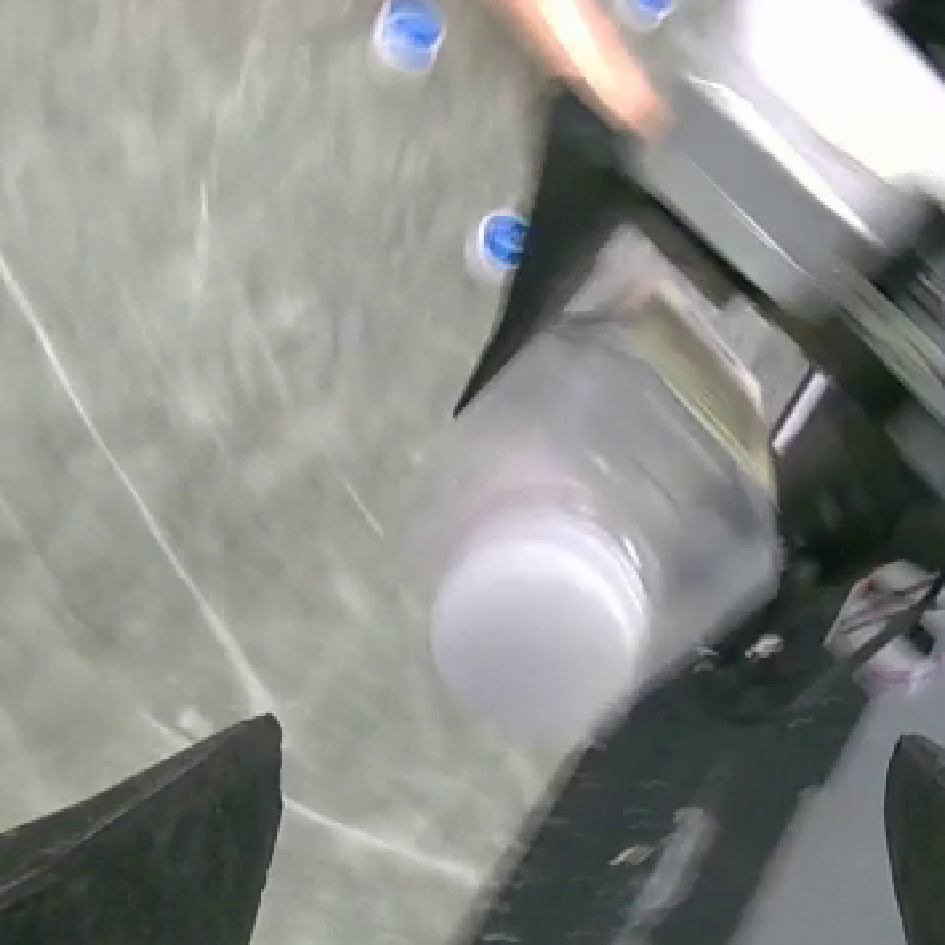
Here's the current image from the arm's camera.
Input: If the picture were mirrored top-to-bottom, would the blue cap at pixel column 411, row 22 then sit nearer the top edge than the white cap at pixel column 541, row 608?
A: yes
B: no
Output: B
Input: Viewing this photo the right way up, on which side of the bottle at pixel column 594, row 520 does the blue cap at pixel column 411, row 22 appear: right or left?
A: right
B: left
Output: B
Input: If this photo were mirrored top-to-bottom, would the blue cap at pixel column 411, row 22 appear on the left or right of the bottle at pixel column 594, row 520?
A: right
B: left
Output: B
